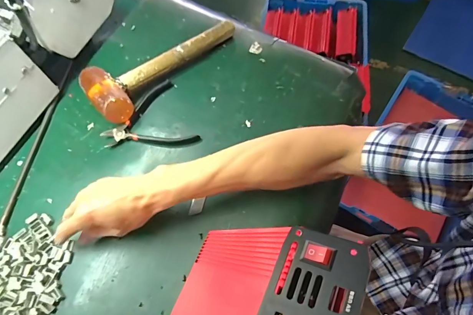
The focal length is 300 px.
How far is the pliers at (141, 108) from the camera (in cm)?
50.1
